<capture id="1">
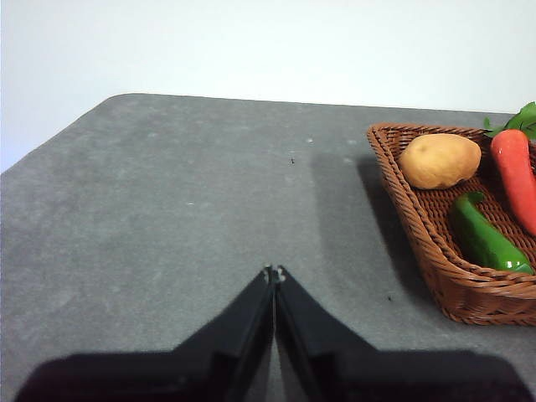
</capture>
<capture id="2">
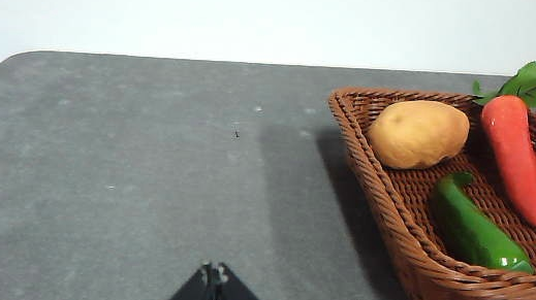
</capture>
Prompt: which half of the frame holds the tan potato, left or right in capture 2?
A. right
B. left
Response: A. right

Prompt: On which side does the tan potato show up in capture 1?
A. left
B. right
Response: B. right

